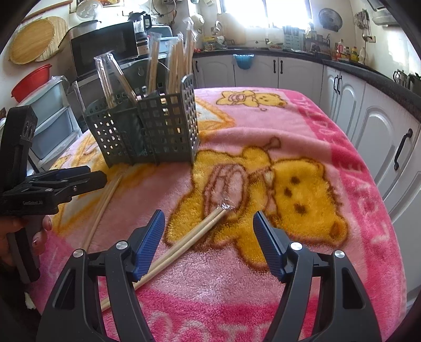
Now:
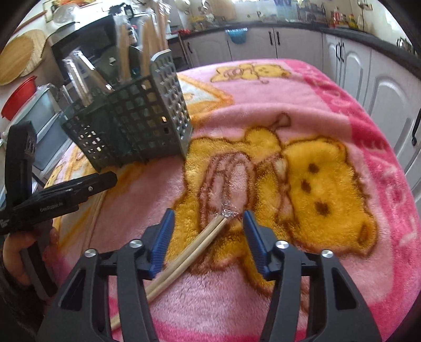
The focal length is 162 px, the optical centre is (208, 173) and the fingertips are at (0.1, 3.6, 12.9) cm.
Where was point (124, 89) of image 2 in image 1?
[154, 99]
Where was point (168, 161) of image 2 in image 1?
[179, 165]
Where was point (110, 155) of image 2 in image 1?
[126, 153]
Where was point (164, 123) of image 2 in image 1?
[179, 133]
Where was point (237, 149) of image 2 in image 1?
[236, 162]
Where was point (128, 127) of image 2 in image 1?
[149, 132]
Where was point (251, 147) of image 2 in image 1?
[247, 161]
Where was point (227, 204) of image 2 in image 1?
[226, 200]
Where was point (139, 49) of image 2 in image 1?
[166, 67]
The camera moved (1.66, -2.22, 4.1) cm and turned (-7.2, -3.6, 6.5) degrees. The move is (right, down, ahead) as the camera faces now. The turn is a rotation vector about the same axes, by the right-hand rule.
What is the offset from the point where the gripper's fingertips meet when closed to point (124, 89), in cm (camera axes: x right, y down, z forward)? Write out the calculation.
Same point in image 1: (154, 99)
Lens distortion: too large to triangulate
Depth by eye ≈ 12.7 cm
Right of the camera ≈ -8.3 cm
Down from the camera ≈ -8.2 cm
Offset = (right, down, depth) − fingertips = (-8.3, -8.2, 12.7) − (0.1, 3.6, 12.9) = (-8.4, -11.8, -0.2) cm
Is that point where the fingertips would close? no
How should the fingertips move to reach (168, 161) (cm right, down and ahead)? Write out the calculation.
Same point in image 1: (179, 165)
Lens distortion: small
Corrected for the turn = (179, 165) rotated by (7.2, 3.6, -6.5) degrees = (187, 147)
Disparity in x = 187 − 168 = 19 px
Pixels from centre = 187 − 208 = -21 px
Depth = (focal length × move right − pixels from centre × move ahead) ÷ disparity = (162 × 1.66 − (-21) × 4.1) ÷ 19 = (268.92 − (-86.1)) ÷ 19 = 355.02 ÷ 19 = 18.7 cm
Right of the camera = (x − centre x) × depth ÷ focal length = (168 − 208) × 18.7 ÷ 162 = -4.6 cm
Down from the camera = (y − centre y) × depth ÷ focal length = (161 − 173) × 18.7 ÷ 162 = -1.4 cm
Offset = (right, down, depth) − fingertips = (-4.6, -1.4, 18.7) − (0.1, 3.6, 12.9) = (-4.7, -5.0, 5.8) cm
Is that point where the fingertips would close? no
